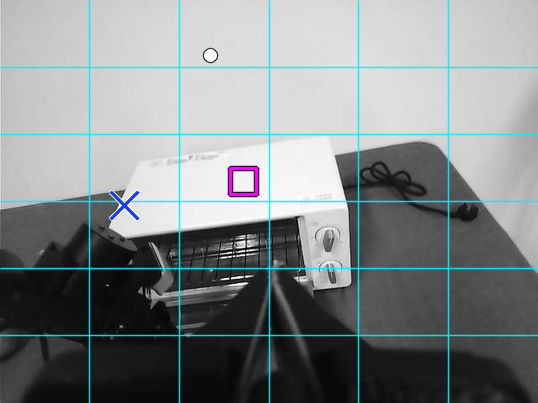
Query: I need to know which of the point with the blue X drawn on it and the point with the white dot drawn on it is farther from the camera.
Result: point with the white dot drawn on it
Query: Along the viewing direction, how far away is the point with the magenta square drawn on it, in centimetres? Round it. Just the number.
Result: 61
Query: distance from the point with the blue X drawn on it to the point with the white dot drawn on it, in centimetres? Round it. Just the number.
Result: 40
